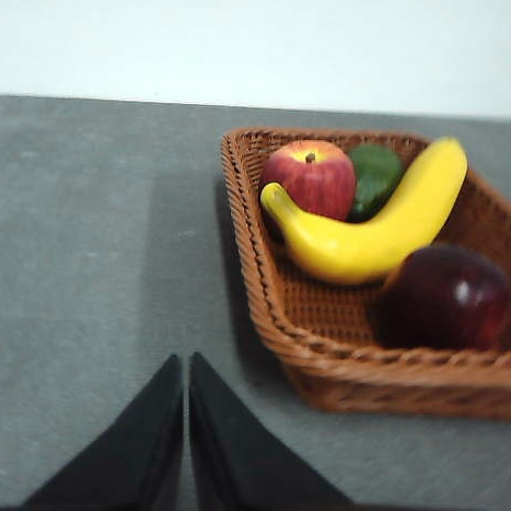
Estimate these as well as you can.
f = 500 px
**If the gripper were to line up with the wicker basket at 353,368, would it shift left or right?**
right

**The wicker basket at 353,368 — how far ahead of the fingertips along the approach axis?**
71 millimeters

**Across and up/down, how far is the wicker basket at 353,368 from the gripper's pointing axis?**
68 millimeters to the right, 48 millimeters down

